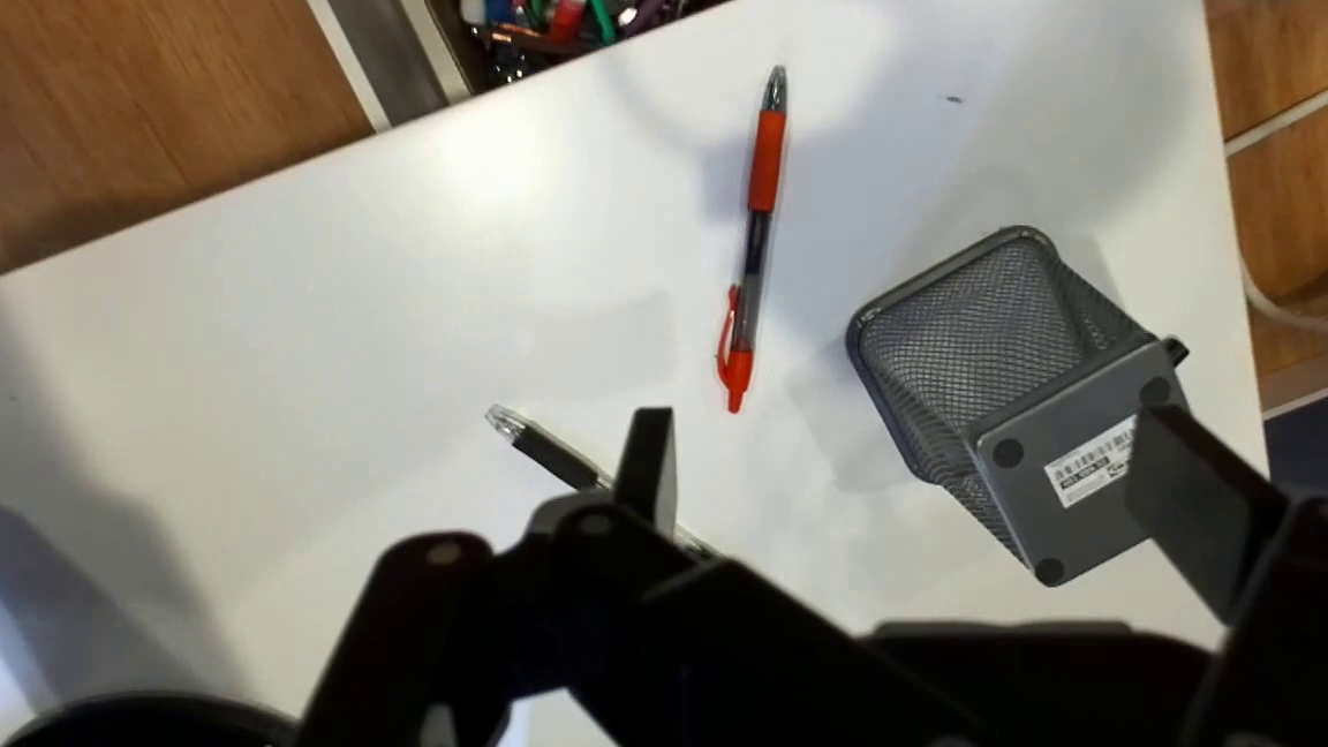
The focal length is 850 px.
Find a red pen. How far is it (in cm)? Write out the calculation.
Position in the image: (755, 238)
Edges: (727, 408), (778, 66)
Size in the image = sqrt((778 - 727)^2 + (408 - 66)^2) = 346 px
Real size: about 14.2 cm
Distance from the camera = focal length * real size / size in the image = 850 * 14.2 / 346 = 34.9 cm
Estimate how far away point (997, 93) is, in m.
0.339
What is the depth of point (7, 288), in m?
0.323
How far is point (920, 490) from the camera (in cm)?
39.5
